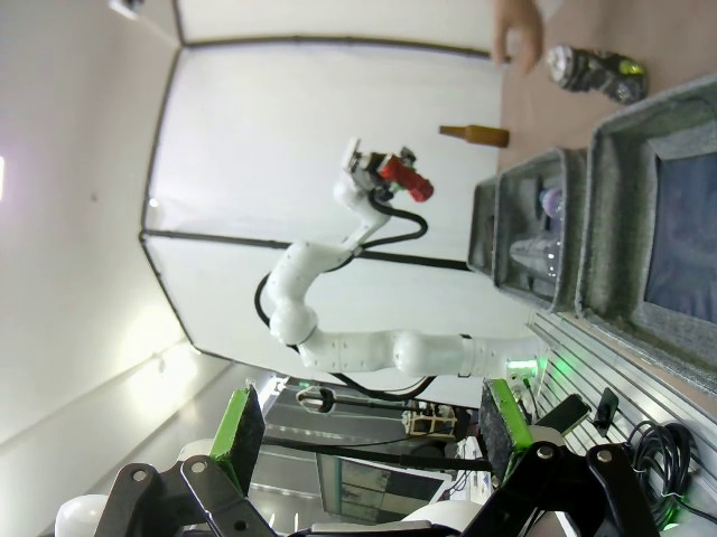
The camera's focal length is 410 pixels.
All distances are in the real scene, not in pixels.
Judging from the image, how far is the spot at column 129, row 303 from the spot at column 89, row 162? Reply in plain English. They're about 0.81 meters apart.
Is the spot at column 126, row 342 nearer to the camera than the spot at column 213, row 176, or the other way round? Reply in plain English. The spot at column 213, row 176, I think.
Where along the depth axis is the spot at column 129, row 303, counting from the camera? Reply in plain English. It's about 2.00 meters away.
